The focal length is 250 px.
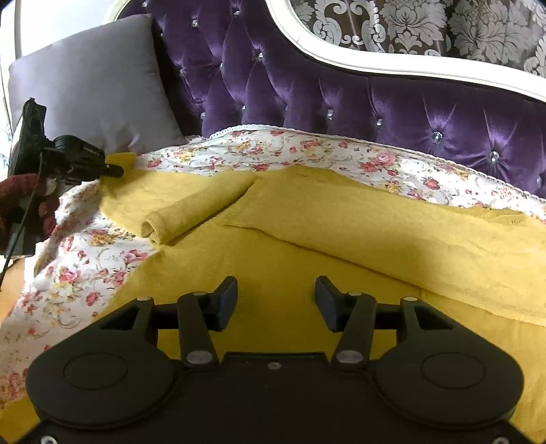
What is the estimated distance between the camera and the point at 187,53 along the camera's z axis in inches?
17.64

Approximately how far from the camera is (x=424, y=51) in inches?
11.28

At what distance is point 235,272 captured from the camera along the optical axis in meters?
0.181

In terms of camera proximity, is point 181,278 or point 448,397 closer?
point 448,397

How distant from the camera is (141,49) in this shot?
369 mm

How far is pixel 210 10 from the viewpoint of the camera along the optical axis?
389 millimetres

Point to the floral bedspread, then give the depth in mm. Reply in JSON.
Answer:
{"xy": [102, 260], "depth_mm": 201}

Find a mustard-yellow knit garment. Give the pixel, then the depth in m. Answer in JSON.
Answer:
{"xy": [307, 239], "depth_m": 0.201}

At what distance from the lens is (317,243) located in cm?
19.7

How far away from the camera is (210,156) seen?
0.376 m

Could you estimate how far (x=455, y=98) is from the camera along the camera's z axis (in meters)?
0.260

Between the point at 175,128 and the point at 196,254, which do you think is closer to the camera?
the point at 196,254

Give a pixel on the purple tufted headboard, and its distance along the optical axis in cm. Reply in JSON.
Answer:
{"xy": [341, 96], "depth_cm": 38.4}

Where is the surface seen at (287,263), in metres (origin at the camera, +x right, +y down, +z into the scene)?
(0.008, 0.028, 0.185)

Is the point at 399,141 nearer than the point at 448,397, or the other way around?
the point at 448,397

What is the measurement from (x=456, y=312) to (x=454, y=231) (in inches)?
3.34

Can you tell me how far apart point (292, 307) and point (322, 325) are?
2.3 centimetres

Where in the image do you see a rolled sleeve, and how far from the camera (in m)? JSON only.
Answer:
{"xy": [191, 212], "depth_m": 0.232}

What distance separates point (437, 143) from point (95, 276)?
17.67 inches

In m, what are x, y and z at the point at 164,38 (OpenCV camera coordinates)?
(-0.256, -0.428, 0.425)

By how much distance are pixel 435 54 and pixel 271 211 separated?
1.215 ft
